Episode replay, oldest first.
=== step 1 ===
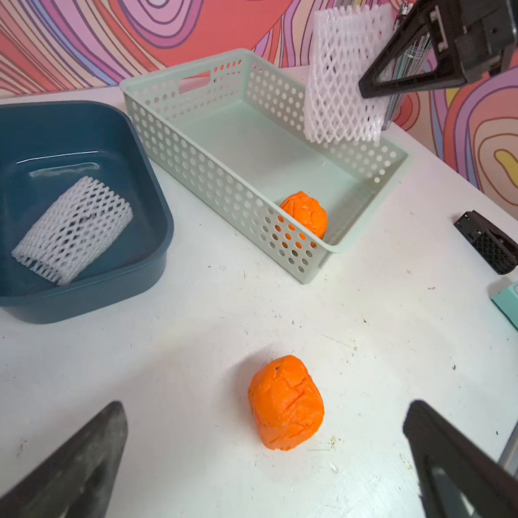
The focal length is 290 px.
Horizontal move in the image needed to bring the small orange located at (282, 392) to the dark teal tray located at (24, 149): left.
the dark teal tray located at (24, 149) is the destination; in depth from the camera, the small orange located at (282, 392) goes farther
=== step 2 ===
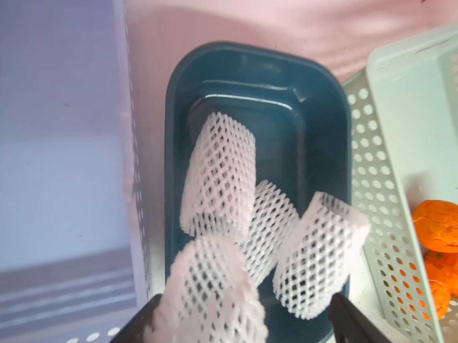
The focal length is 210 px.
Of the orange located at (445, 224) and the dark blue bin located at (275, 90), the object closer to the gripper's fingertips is the dark blue bin.
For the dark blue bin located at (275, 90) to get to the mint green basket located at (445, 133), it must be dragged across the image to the right.
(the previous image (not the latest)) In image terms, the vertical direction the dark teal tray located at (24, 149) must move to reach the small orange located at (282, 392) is down.
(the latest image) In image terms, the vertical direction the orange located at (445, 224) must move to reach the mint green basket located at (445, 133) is up.
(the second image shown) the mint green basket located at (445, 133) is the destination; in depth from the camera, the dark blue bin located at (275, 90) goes farther
